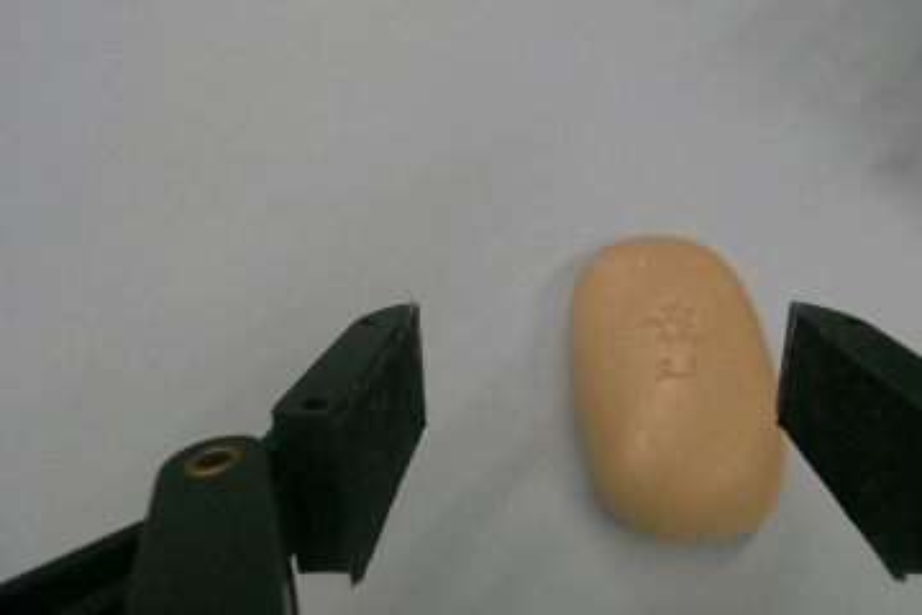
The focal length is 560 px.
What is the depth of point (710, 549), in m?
0.151
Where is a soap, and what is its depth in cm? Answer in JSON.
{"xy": [672, 383], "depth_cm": 14.9}
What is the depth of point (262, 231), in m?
0.198
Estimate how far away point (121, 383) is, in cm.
17.0
